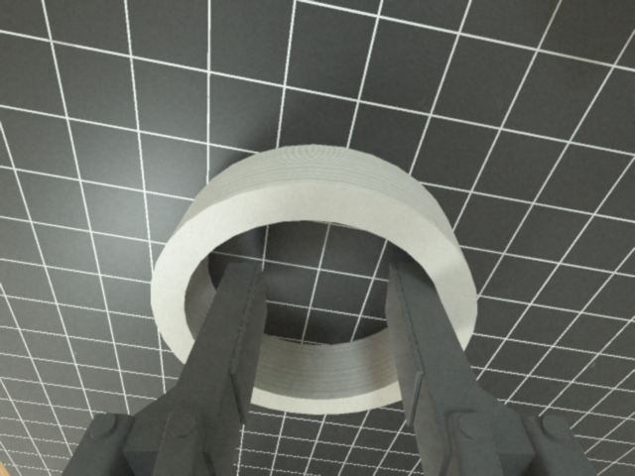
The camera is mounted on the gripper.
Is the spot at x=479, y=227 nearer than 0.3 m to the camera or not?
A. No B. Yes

B.

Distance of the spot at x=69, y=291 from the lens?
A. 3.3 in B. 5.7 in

B.

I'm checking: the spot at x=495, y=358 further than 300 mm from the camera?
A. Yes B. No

B.

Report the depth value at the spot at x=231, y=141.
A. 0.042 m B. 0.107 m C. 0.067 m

B.

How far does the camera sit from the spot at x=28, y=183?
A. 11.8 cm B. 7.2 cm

A.

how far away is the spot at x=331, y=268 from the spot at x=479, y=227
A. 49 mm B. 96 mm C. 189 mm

A.

